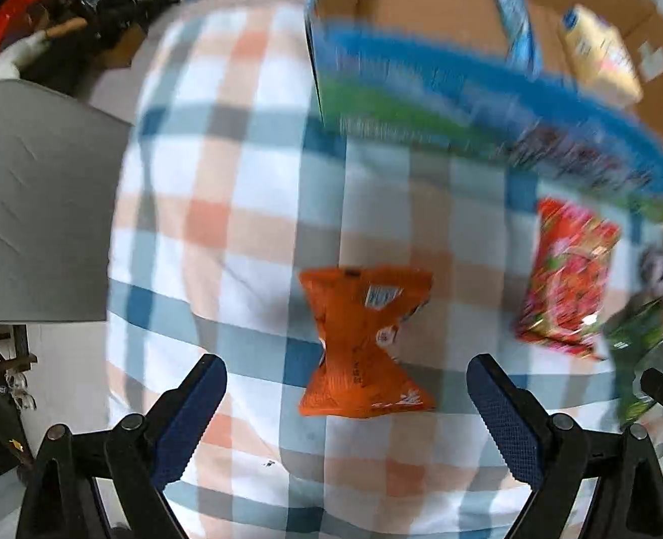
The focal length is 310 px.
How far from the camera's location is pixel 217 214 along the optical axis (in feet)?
0.563

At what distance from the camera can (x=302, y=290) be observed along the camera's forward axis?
0.558 ft

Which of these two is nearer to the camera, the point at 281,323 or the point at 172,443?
the point at 172,443

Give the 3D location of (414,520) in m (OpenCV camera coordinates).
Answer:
(0.055, 0.174, 0.156)

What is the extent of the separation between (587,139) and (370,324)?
141 mm

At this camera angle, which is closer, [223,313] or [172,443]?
[172,443]

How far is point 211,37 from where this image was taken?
179 mm

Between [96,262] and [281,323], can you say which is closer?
[281,323]

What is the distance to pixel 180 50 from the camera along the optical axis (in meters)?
0.182

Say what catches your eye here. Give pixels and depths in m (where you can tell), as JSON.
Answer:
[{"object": "green packet", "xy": [638, 336]}, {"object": "grey chair seat", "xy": [19, 207]}, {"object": "plaid cloth", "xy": [221, 187], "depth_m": 0.172}, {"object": "yellow pack", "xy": [600, 53]}, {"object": "red snack bag", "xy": [567, 278], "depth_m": 0.153}, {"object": "light blue pack", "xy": [517, 24]}]

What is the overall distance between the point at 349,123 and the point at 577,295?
17.3 centimetres

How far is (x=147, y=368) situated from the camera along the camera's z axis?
0.176 metres

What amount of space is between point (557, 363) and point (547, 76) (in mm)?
181

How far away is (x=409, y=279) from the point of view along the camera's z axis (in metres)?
0.159

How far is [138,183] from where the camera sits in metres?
0.181

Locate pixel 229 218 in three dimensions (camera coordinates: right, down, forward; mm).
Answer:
(-60, -29, 172)

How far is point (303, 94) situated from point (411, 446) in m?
0.228

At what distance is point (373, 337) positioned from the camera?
0.512ft
